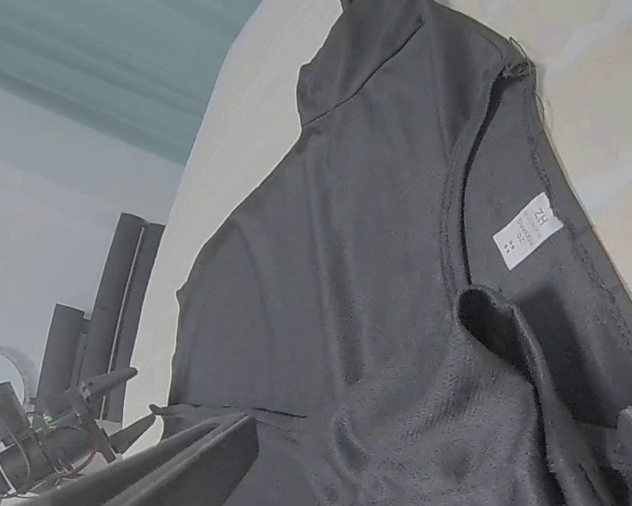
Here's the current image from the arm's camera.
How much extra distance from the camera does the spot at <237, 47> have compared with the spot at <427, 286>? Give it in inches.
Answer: 44.0 inches
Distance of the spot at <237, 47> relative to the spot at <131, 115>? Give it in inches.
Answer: 54.7 inches
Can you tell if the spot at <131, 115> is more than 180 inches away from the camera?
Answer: nope
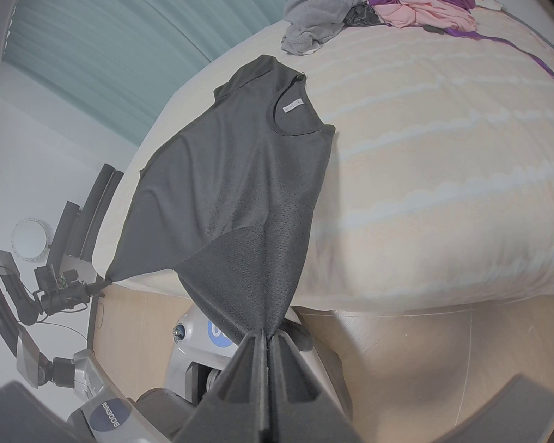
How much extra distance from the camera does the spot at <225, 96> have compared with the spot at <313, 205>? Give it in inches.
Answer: 8.8 inches
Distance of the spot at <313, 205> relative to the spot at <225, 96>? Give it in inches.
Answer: 15.6 inches
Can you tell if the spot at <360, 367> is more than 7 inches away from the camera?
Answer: yep
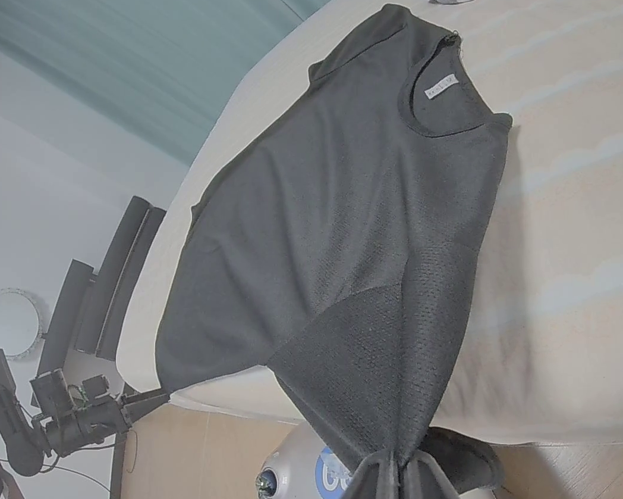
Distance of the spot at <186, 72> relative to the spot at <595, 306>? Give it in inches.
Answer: 93.8 inches
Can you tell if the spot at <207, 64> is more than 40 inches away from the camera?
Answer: yep
